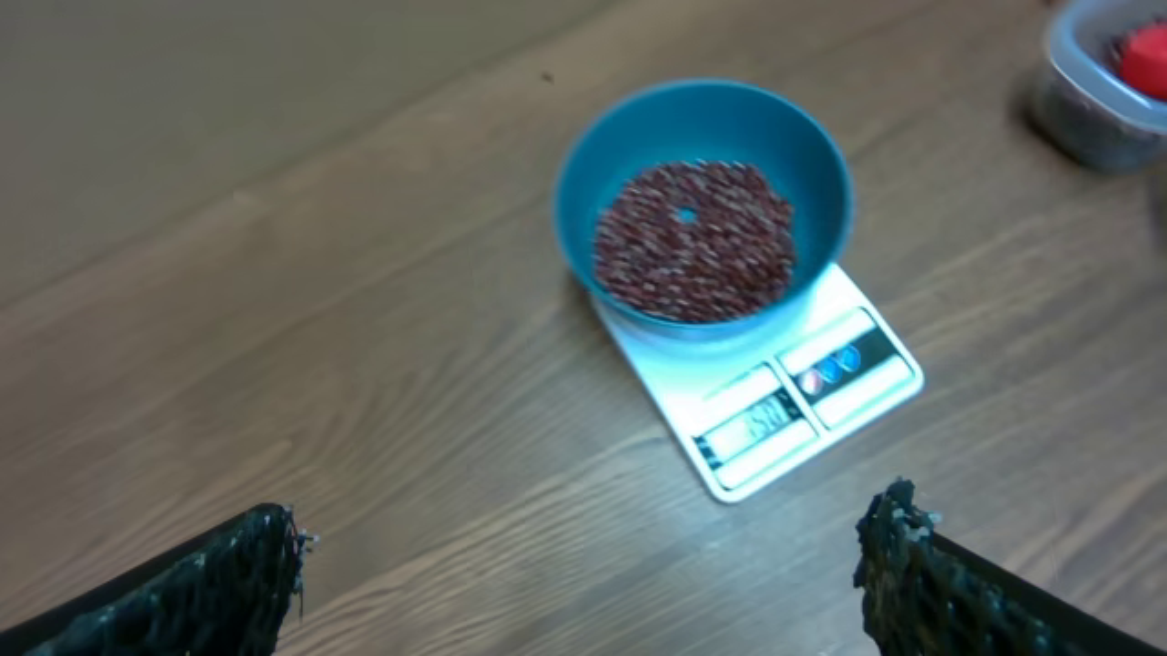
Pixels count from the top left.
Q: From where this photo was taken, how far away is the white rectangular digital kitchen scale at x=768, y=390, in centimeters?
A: 37.2
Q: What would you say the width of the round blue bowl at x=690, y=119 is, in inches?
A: 6.4
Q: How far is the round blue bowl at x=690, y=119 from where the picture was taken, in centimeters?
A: 38.9
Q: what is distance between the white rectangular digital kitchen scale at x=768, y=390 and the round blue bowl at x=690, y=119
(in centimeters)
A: 18.4
